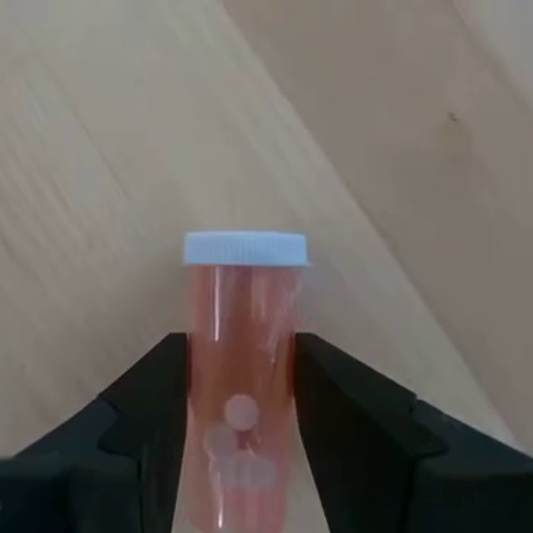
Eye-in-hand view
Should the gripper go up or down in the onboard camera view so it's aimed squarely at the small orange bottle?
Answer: up
